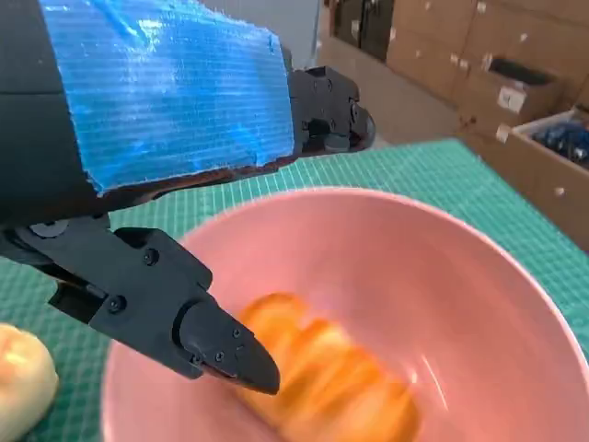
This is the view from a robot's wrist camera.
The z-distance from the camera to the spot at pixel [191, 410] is 17.1 cm.
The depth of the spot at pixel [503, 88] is 144.0 cm.
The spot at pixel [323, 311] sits 24.0 cm from the camera.
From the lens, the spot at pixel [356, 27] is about 264.3 cm away.
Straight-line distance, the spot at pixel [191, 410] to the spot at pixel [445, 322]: 14.6 cm.
